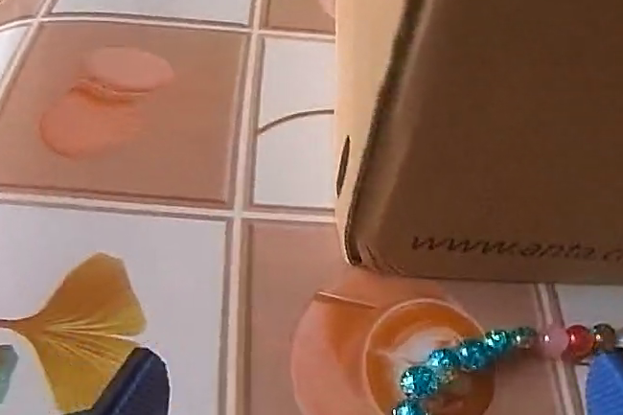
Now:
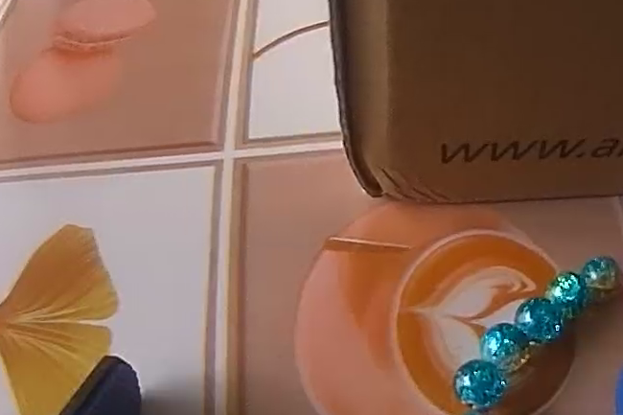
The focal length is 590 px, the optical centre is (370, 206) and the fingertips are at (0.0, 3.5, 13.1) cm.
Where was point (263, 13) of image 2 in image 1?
[265, 92]
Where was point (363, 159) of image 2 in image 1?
[355, 241]
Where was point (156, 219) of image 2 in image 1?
[176, 259]
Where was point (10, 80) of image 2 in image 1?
[39, 110]
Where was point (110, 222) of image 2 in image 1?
[136, 256]
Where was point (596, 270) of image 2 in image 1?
[521, 335]
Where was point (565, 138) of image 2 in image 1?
[503, 240]
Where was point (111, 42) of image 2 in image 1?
[133, 94]
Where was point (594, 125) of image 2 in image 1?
[526, 233]
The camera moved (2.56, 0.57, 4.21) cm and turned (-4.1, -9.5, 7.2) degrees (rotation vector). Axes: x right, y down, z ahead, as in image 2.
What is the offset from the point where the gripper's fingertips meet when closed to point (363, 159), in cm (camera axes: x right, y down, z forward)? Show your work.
Same point in image 1: (355, 241)
Lens distortion: small
Corrected for the turn = (355, 241) rotated by (4.1, 9.5, -7.2) degrees = (455, 194)
Parallax in x = 455 − 363 = 92 px
Pixels from centre = 455 − 370 = 85 px
Depth = (focal length × move right − pixels from centre × move ahead) / parallax = (590 × 2.56 − 85 × 4.21) / 92 = (1510.4 − 357.85) / 92 = 1152.55 / 92 = 12.5 cm
Right of the camera = (x − centre x) × depth / focal length = (363 − 370) × 12.5 / 590 = -0.1 cm
Down from the camera = (y − centre y) × depth / focal length = (159 − 206) × 12.5 / 590 = -1.0 cm
Offset = (right, down, depth) − fingertips = (-0.1, -1.0, 12.5) − (0.0, 3.5, 13.1) = (-0.1, -4.5, -0.6) cm
Is that point where the fingertips would close? no
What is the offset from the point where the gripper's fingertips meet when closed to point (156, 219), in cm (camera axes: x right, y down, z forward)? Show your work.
Same point in image 1: (176, 259)
Lens distortion: small
Corrected for the turn = (176, 259) rotated by (4.1, 9.5, -7.2) degrees = (285, 232)
Parallax in x = 285 − 156 = 129 px
Pixels from centre = 285 − 370 = -85 px
Depth = (focal length × move right − pixels from centre × move ahead) / parallax = (590 × 2.56 − (-85) × 4.21) / 129 = (1510.4 − (-357.85)) / 129 = 1868.25 / 129 = 14.5 cm
Right of the camera ≈ -5.5 cm
Down from the camera ≈ 0.4 cm
Offset = (right, down, depth) − fingertips = (-5.5, 0.4, 14.5) − (0.0, 3.5, 13.1) = (-5.5, -3.1, 1.4) cm
Is that point where the fingertips would close? no
